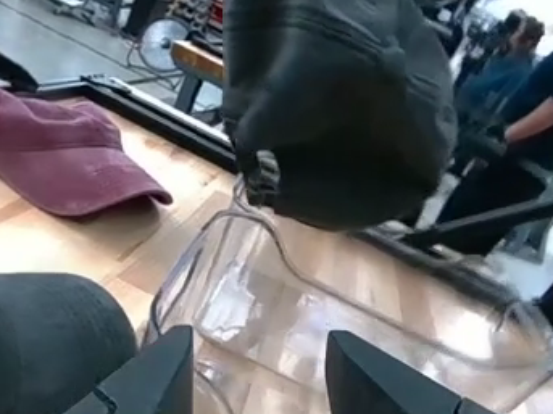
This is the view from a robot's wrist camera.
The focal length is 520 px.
From the camera's point of view, which way should the gripper move to get away from the maroon hat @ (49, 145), right or left?

right

Should someone behind the camera, looking the same way, grab the maroon hat with their left or right hand if they want to reach across their body?

right

